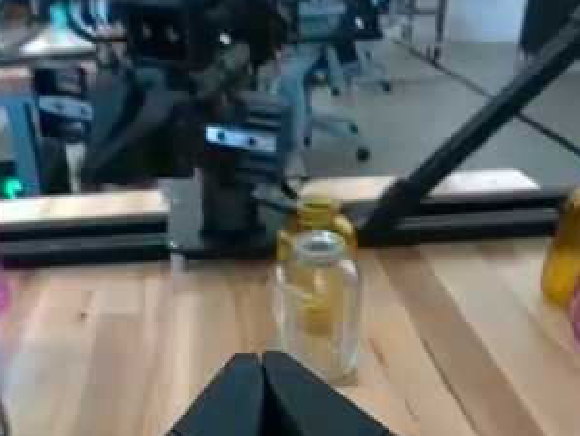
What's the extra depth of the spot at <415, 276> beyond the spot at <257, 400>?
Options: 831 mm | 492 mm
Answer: 492 mm
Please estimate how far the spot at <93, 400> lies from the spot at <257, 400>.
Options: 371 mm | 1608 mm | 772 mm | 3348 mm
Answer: 371 mm
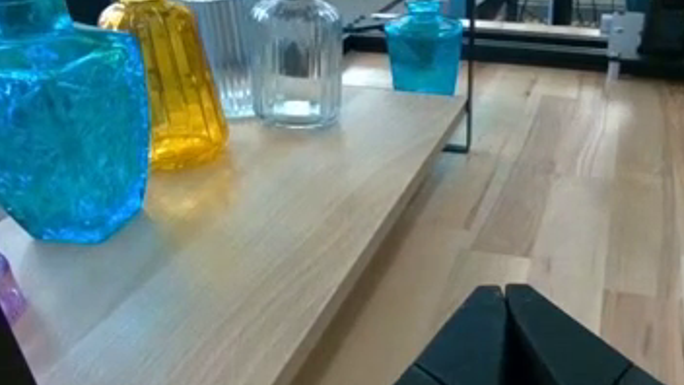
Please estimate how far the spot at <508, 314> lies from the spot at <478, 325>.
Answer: 7 mm
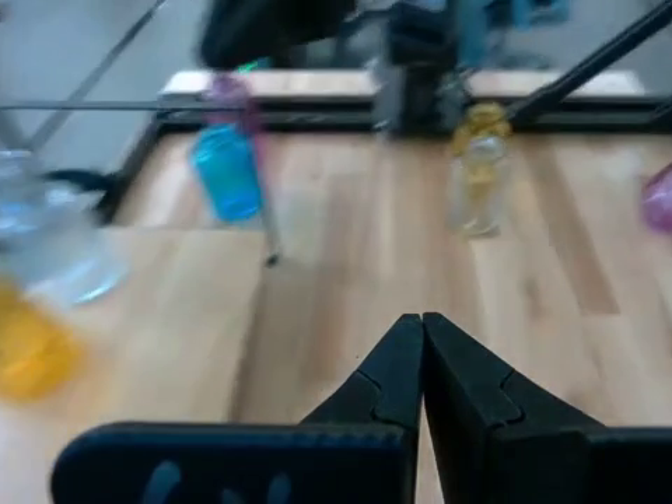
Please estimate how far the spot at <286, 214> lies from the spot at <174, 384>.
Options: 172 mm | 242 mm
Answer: 242 mm
